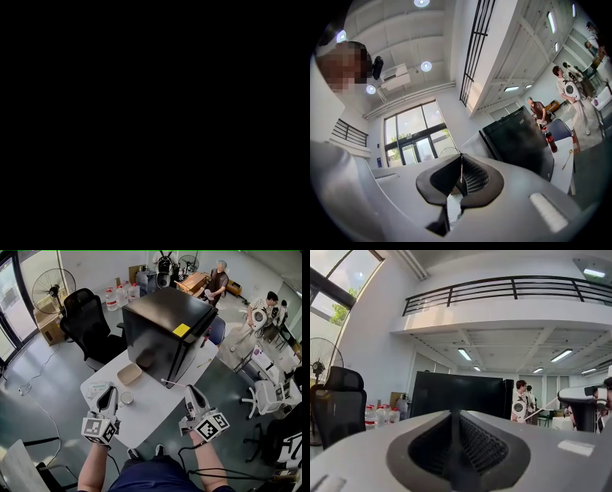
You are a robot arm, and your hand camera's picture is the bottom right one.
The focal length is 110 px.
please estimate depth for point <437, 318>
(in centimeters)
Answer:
I'd estimate 218.2 centimeters.
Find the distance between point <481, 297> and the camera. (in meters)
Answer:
Close to 2.150 meters.
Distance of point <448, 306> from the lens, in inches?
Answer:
84.3 inches.
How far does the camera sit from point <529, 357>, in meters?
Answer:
It's roughly 3.640 meters from the lens.
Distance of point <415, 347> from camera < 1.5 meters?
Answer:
No
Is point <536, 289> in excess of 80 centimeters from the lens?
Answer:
Yes
